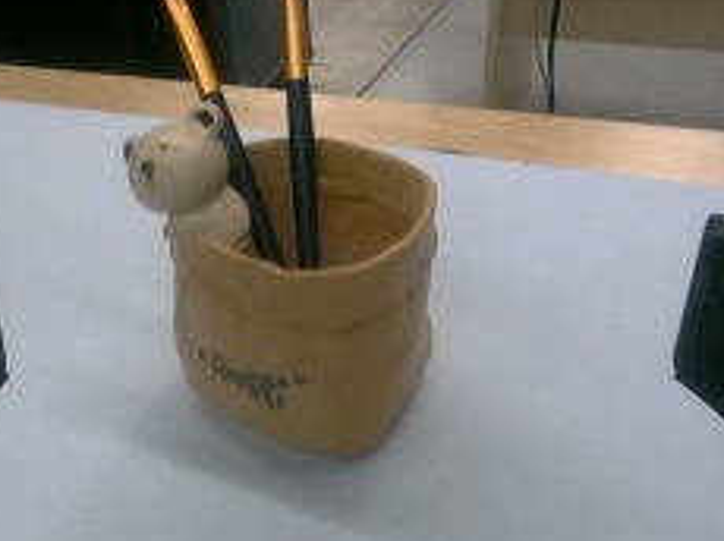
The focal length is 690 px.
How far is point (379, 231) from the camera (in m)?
0.227
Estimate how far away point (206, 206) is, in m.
0.185
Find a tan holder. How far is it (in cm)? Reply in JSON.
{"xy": [306, 344], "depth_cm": 18.5}
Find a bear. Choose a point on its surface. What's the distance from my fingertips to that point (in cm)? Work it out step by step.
Where the fingertips would meet: pixel (342, 297), depth ≈ 11.2 cm
Bear: pixel (174, 155), depth ≈ 17.7 cm
Forward = object depth - fingertip depth = 17.7 - 11.2 = 6.5 cm
Right of the fingertips ≈ -3.8 cm
Down from the fingertips ≈ -3.3 cm
Distance = √(forward² + right² + down²) = √(6.5² + (-3.8)² + (-3.3)²) = 8.2 cm
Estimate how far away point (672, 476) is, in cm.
19.9
